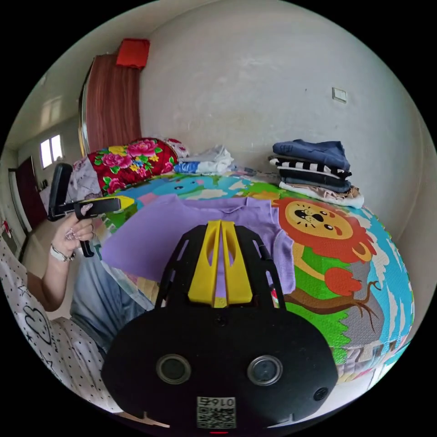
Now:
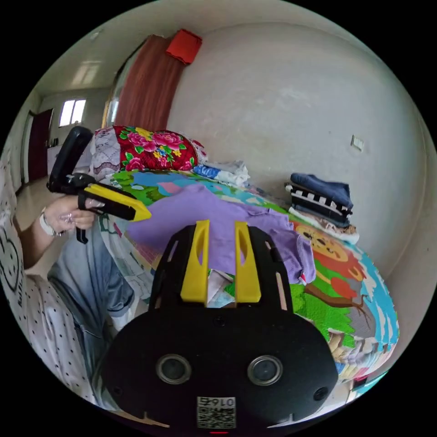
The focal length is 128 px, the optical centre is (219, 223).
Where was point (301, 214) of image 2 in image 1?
[294, 186]
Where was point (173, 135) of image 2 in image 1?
[147, 142]
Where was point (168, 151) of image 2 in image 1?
[144, 159]
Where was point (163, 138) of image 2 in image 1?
[137, 148]
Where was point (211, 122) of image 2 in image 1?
[181, 115]
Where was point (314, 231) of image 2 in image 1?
[310, 203]
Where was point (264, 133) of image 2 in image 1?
[236, 109]
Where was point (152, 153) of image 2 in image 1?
[129, 167]
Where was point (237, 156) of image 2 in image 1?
[216, 141]
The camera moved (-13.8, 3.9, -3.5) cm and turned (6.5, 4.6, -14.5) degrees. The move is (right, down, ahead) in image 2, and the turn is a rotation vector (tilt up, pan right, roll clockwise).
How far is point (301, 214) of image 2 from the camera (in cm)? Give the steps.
Match in image 1: (294, 186)
Lens distortion: too large to triangulate
Depth by eye ~ 81.2 cm
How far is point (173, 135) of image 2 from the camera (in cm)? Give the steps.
Match in image 1: (147, 142)
Lens distortion: too large to triangulate
Depth by eye ~ 121.3 cm
